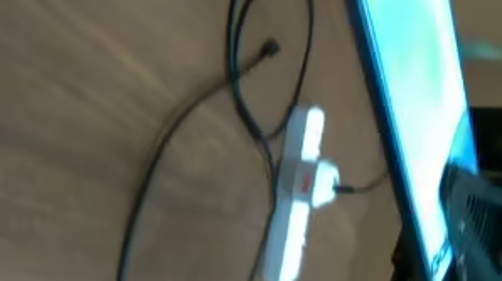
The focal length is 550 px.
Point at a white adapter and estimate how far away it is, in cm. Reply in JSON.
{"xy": [307, 179], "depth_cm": 59.7}
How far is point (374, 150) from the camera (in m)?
1.027
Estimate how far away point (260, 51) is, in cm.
52.4
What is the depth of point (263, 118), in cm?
55.8
